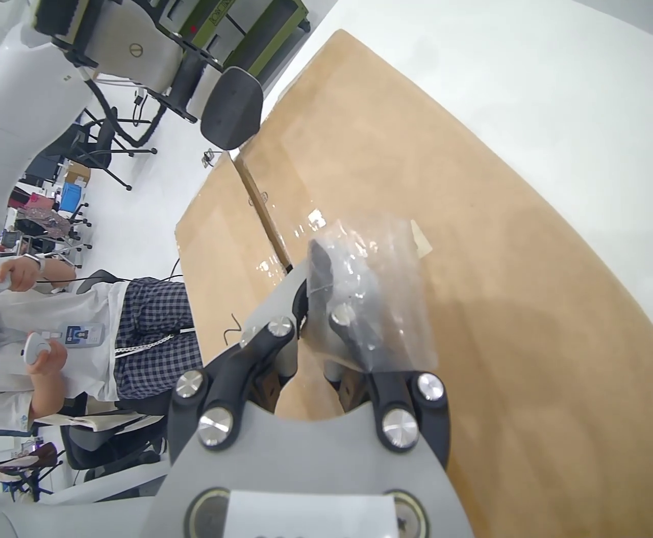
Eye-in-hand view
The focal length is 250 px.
The distance between the lens and the spot at column 247, row 304 is 17.8 centimetres.
The spot at column 488, row 119 is more remote from the camera than the cardboard at column 484, row 230 by 13.9 centimetres.
distance from the spot at column 205, row 252 to the cardboard at column 484, row 230 is roughly 20.9 centimetres
The segment joining the spot at column 109, row 448 and the spot at column 247, row 304 has a length of 137.5 centimetres.
Ranking the spot at column 443, row 188 and the spot at column 109, row 448 by depth, the farther comes out as the spot at column 109, row 448.
